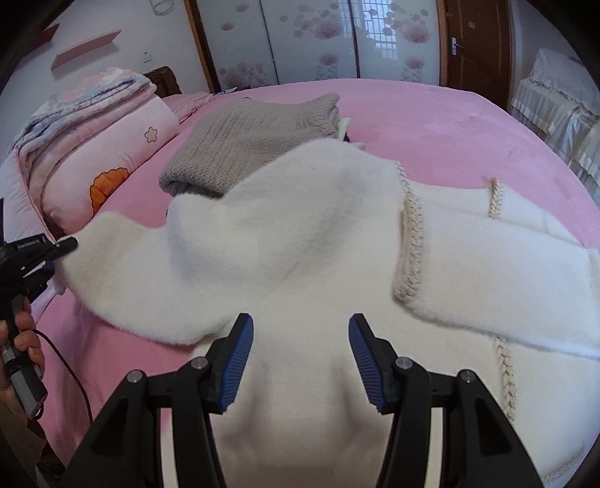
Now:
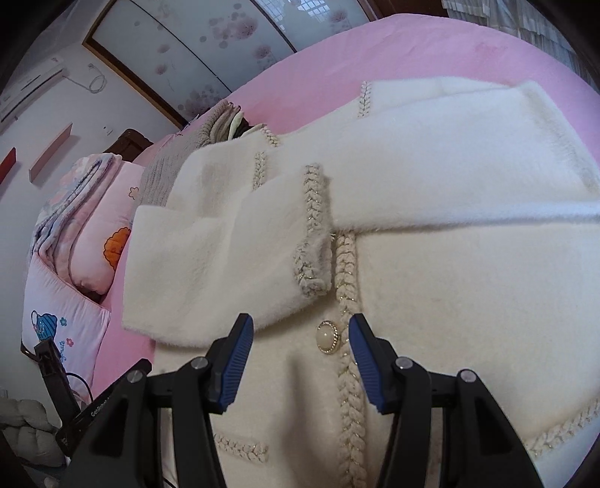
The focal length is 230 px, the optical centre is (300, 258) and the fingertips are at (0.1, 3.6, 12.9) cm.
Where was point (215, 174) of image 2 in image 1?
[352, 185]
